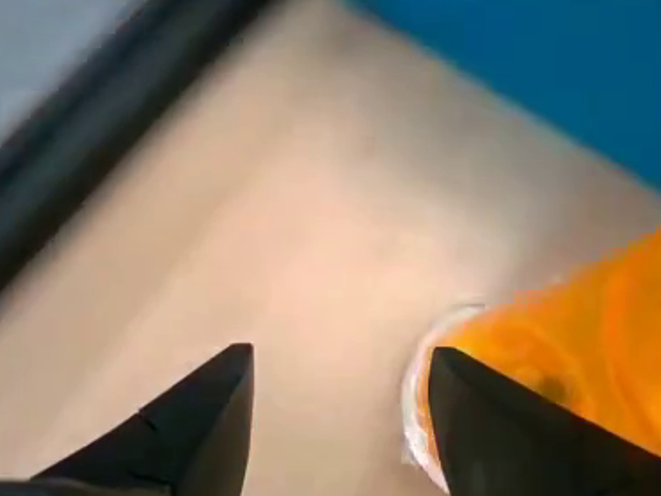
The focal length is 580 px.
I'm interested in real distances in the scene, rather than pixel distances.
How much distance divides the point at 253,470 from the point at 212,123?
0.304 ft

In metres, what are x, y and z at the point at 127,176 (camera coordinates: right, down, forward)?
(-0.055, -0.019, 0.154)

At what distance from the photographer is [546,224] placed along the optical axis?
156 mm

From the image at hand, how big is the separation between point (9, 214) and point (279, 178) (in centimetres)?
6.9

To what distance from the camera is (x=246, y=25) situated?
17.2cm

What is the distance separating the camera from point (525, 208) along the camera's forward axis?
157 mm

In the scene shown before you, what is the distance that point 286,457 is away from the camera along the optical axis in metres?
0.132

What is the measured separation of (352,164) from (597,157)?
0.222ft

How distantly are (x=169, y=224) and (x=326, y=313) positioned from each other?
47 millimetres

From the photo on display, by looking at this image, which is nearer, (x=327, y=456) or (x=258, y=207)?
(x=327, y=456)

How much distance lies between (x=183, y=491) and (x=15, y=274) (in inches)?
4.15

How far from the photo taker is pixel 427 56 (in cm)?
17.2

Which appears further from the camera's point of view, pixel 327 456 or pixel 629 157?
pixel 629 157

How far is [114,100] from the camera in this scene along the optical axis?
5.88 inches

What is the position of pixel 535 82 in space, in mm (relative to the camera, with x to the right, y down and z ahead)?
(53, -43, 154)

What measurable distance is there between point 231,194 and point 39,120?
0.052m

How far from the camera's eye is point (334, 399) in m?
0.138

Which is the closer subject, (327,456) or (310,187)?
(327,456)

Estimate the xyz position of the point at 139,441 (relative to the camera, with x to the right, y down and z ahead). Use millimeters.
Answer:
(-23, 23, 65)

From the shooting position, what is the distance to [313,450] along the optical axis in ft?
0.437

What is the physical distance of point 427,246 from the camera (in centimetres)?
15.2
